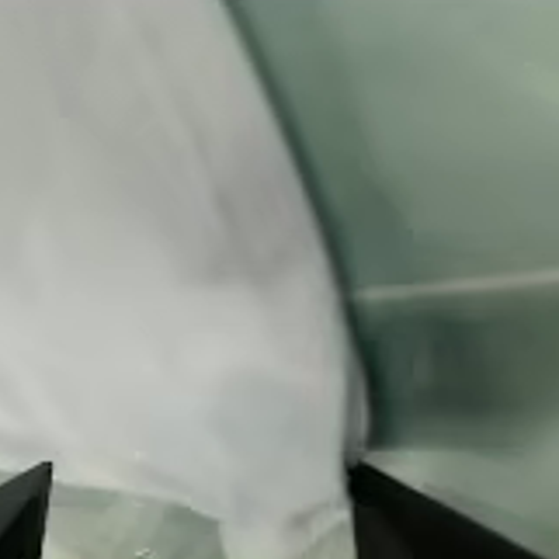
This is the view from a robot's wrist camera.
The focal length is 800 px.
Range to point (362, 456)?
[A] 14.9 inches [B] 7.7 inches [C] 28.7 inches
B

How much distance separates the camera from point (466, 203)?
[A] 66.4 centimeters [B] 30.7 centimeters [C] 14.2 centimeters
C

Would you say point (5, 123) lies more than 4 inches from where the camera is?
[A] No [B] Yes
B

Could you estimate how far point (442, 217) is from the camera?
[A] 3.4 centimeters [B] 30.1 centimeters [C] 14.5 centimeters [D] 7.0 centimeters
C

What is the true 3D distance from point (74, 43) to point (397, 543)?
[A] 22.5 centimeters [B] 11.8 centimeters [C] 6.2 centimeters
B

